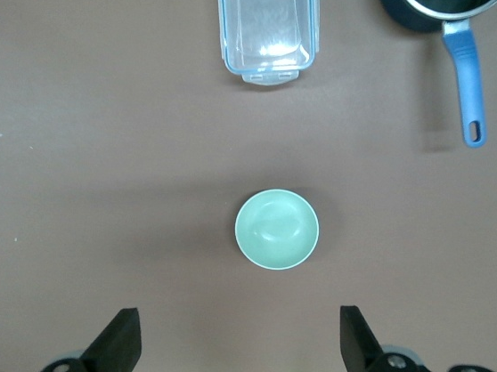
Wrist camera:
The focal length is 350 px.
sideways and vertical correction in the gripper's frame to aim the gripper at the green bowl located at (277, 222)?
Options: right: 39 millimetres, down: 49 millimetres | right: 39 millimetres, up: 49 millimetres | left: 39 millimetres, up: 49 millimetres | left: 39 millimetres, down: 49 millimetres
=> right: 39 millimetres, down: 49 millimetres
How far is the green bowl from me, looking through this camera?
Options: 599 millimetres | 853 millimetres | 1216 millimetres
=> 599 millimetres
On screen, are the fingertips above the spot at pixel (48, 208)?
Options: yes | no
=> no
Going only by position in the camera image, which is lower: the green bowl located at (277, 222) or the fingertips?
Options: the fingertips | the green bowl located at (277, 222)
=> the fingertips
